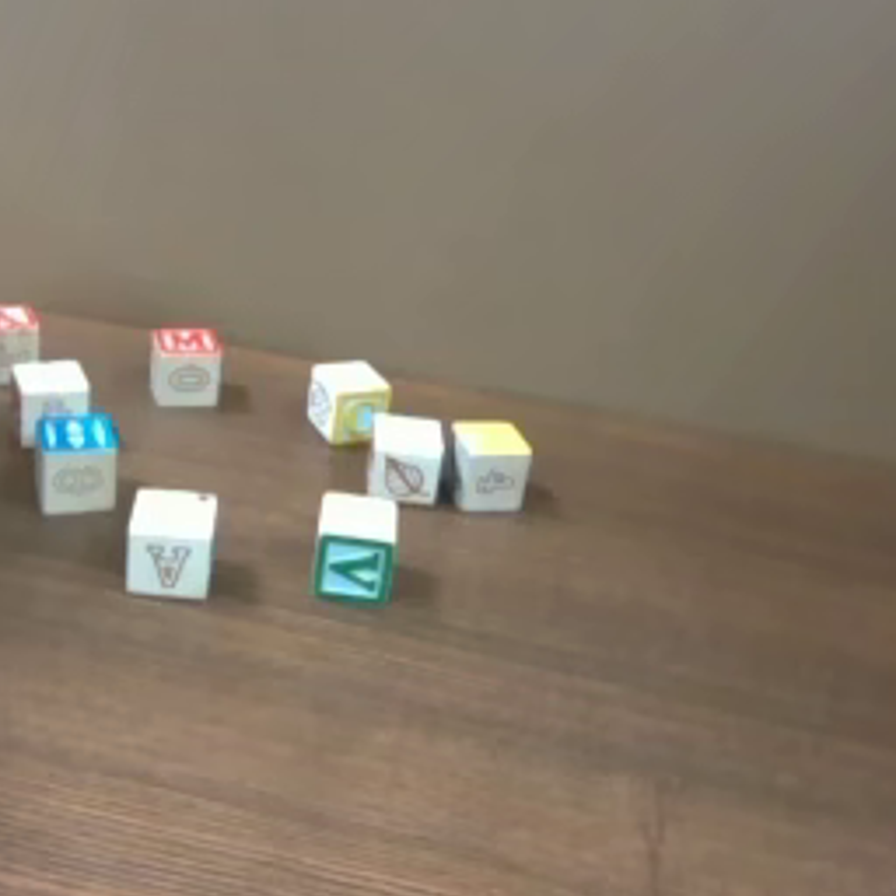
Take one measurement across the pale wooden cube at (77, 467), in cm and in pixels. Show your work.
Real size ~ 3.9 cm
Edges: (77, 418), (77, 512)
Size in the image = 512 - 418 = 94 px
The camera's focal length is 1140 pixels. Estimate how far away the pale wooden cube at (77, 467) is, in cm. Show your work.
Distance = focal length * real size / size in the image = 1140 * 3.9 / 94 = 47.3 cm
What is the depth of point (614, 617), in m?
0.462
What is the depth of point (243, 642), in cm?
41.5
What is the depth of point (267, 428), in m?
0.566
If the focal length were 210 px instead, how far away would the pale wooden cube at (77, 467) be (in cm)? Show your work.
Distance = focal length * real size / size in the image = 210 * 3.9 / 94 = 8.7 cm
